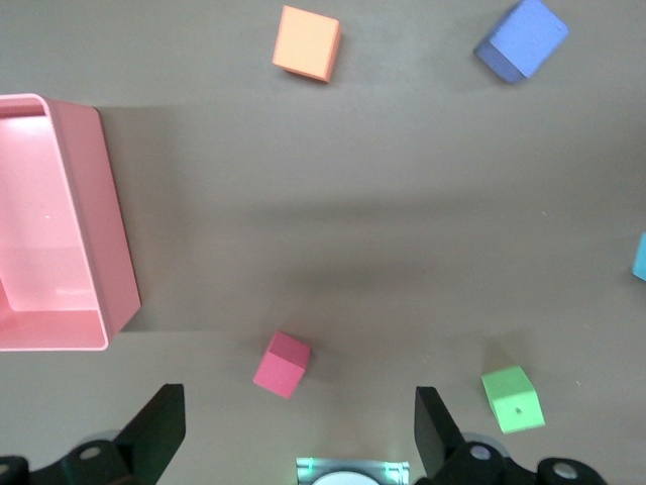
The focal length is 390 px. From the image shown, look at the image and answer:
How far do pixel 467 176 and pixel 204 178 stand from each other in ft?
1.173

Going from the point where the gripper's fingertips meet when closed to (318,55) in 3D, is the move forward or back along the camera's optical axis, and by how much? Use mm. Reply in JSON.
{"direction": "forward", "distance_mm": 264}

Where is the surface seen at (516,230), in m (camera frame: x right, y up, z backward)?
(0.260, 0.022, -0.532)

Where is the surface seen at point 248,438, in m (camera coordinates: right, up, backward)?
(-0.134, -0.332, -0.676)

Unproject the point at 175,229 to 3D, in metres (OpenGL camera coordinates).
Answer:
(-0.220, 0.025, -0.570)

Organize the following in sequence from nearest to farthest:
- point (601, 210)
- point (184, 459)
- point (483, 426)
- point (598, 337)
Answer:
point (601, 210) < point (598, 337) < point (483, 426) < point (184, 459)

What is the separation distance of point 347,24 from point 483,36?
0.539 feet

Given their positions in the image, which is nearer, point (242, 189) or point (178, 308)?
point (242, 189)

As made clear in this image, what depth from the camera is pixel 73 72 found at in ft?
1.682

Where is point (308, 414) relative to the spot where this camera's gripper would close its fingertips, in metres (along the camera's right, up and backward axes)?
(-0.019, -0.218, -0.488)

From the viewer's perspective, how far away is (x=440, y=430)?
0.386 ft

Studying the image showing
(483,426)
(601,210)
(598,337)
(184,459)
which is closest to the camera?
(601,210)

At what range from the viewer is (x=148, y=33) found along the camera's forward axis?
492mm

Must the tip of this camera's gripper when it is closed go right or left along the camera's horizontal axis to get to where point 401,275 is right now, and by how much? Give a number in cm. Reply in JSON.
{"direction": "right", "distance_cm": 11.9}

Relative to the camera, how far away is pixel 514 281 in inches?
21.81

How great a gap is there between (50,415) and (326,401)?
0.500 metres

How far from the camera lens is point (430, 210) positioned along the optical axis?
1.750 feet

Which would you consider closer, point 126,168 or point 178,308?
point 126,168

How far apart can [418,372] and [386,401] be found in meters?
0.075

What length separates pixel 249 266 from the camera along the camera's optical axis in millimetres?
578

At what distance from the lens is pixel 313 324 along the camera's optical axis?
0.600 meters

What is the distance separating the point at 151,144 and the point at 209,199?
0.347 feet

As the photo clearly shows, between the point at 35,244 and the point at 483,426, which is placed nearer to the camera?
the point at 35,244

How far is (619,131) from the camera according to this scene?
1.591 ft

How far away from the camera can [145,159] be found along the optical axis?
21.30 inches

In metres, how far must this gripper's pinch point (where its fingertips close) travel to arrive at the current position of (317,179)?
0.399

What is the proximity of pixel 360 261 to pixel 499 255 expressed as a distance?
0.193 m
